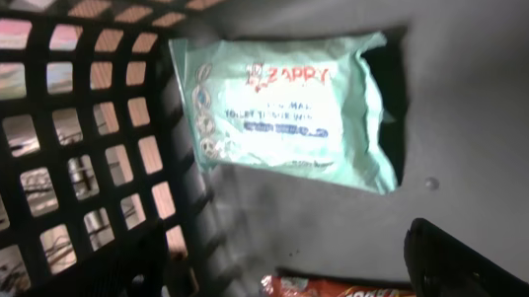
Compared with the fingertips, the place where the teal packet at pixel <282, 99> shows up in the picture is higher.
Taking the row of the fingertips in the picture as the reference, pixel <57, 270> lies below it.
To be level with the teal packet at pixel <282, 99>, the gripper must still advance 0.080 meters.
